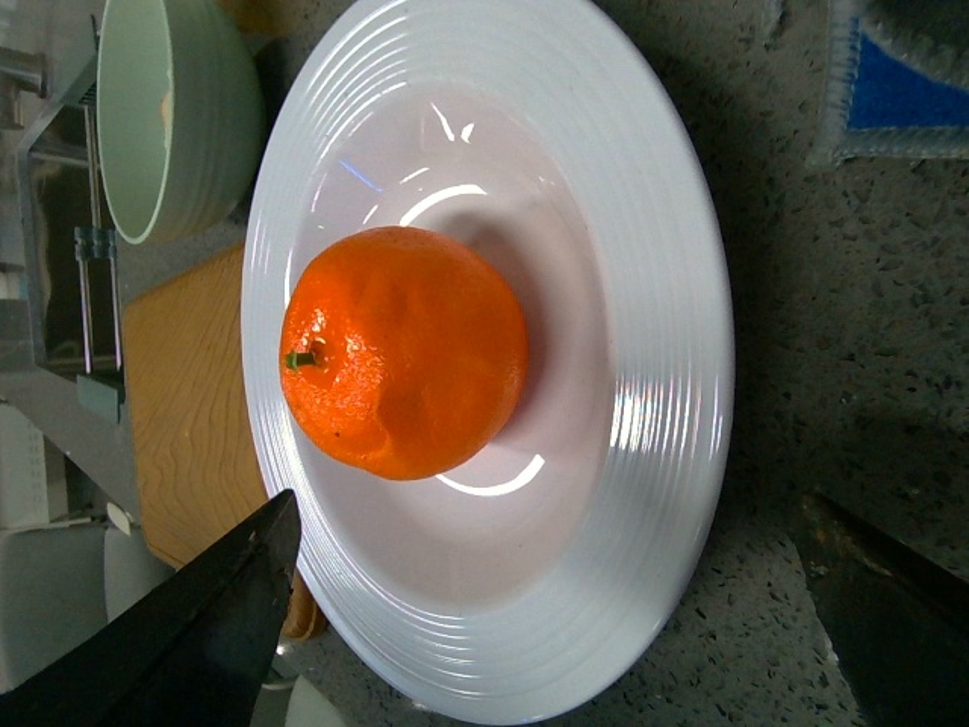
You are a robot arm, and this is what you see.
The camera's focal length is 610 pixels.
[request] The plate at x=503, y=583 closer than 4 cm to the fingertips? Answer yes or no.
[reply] No.
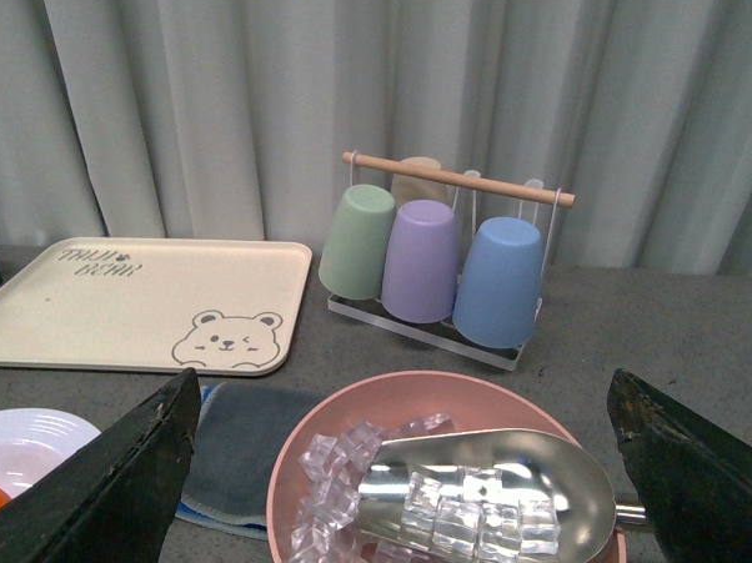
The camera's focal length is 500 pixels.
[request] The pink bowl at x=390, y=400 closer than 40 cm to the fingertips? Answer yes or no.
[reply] Yes.
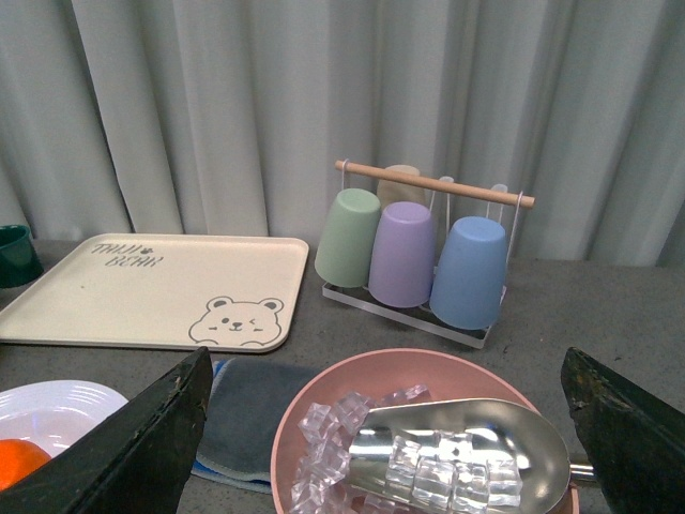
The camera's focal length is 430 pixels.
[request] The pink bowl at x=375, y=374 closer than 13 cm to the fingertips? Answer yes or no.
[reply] No.
